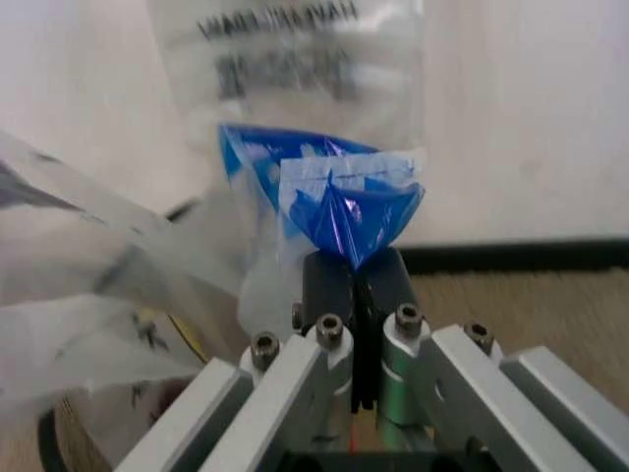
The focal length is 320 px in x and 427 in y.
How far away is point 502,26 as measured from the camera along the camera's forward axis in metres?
0.377

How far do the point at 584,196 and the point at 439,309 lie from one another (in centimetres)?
24.4

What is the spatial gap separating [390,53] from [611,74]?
28.7 cm

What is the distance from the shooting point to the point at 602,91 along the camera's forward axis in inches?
15.79

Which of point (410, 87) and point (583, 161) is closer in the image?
point (410, 87)

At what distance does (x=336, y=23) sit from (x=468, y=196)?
0.290m

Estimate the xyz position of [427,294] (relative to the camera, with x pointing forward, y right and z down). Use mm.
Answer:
(553, 200, 74)

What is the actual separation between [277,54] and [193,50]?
0.113m

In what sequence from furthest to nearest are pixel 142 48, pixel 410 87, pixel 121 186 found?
pixel 121 186 → pixel 142 48 → pixel 410 87

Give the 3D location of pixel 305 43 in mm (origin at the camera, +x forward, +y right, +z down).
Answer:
(375, -8, -171)

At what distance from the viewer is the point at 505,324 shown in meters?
0.499

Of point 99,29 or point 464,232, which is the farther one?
point 464,232

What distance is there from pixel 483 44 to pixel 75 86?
1.888 feet

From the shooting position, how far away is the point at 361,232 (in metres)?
0.120

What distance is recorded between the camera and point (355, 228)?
120 mm

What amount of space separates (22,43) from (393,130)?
0.532 m

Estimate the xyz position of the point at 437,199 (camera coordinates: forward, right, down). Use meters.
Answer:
(0.503, 0.199, -0.045)

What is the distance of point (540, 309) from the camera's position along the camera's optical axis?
1.655 feet

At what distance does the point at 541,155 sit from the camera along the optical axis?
45.0 centimetres

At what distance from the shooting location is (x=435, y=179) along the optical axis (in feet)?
1.595

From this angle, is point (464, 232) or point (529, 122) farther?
point (464, 232)

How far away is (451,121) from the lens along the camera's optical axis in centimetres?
43.9

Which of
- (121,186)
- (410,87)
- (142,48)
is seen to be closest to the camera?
(410,87)
